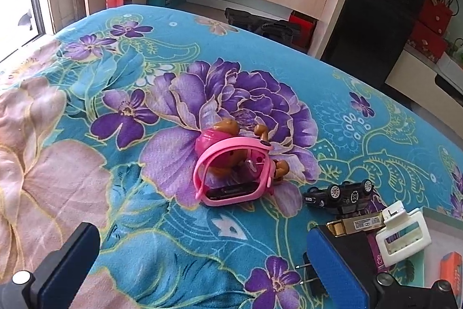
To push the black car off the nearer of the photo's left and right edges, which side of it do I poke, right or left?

left

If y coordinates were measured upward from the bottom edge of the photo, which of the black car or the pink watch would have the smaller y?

the black car

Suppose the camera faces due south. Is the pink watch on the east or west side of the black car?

east

